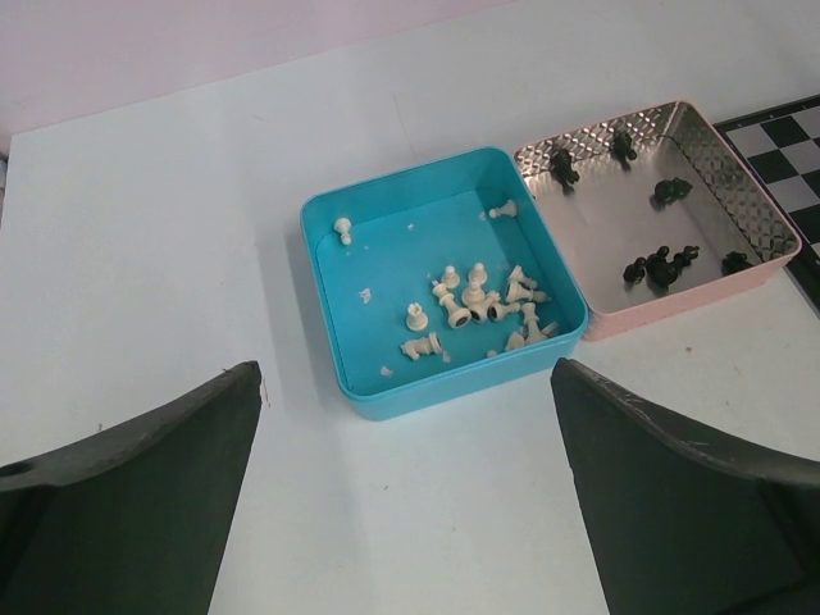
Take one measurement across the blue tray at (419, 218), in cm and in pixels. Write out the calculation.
Physical size ≈ 19.5 cm
Edge pixels: (407, 169), (476, 390)
Size in the image = √((476 − 407)² + (390 − 169)²) = 232 px
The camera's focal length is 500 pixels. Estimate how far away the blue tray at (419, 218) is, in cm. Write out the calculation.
Distance = focal length × physical size ÷ size in the image = 500 × 19.5 ÷ 232 = 42.0 cm
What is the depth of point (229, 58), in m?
0.56
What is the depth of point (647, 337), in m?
0.40
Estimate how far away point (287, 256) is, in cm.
46.2
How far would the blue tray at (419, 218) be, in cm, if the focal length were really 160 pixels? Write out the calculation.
Distance = focal length × physical size ÷ size in the image = 160 × 19.5 ÷ 232 = 13.4 cm
